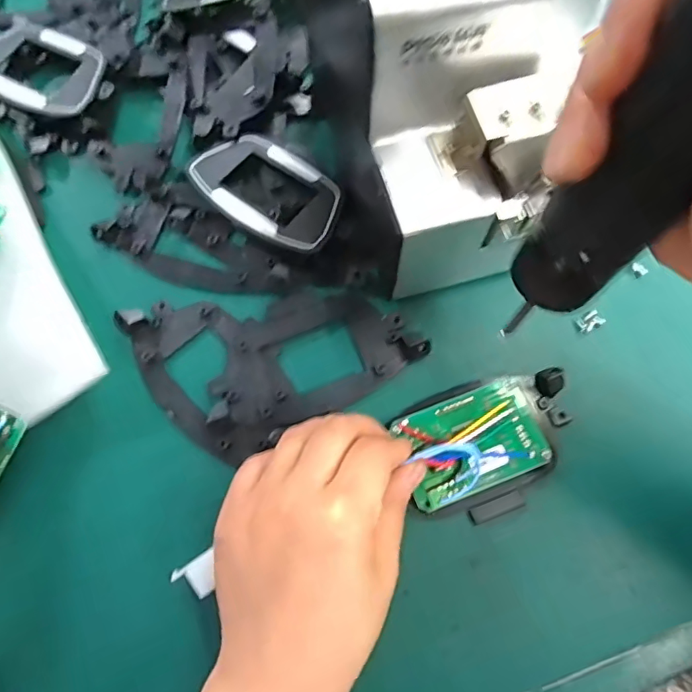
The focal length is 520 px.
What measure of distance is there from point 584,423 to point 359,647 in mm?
168

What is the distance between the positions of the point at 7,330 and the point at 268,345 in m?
0.144

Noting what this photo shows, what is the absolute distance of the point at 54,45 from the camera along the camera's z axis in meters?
0.356

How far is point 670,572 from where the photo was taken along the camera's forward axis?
0.863 feet

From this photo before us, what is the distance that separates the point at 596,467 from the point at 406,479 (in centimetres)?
10.9

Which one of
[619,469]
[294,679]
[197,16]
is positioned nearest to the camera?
[294,679]

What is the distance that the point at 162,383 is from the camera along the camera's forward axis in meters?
0.293

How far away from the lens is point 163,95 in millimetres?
353

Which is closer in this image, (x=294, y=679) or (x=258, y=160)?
(x=294, y=679)

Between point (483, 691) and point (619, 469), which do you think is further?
point (619, 469)

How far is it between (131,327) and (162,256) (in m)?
0.051

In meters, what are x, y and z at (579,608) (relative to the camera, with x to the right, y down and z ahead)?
(0.116, 0.131, 0.257)

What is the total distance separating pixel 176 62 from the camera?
1.170ft

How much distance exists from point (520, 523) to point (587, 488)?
0.042 meters

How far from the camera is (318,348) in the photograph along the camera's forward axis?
300mm

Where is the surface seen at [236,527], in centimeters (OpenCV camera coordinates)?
(-4.8, 7.9, 22.5)

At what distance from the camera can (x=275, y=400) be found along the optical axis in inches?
11.42

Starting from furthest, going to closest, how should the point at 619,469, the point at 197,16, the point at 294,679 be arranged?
the point at 197,16
the point at 619,469
the point at 294,679

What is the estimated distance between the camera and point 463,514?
10.64 inches

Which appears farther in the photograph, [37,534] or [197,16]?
[197,16]

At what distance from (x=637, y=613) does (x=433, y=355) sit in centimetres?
16.4

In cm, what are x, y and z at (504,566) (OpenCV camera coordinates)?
(8.1, 11.3, 26.5)

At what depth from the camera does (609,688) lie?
0.812 ft
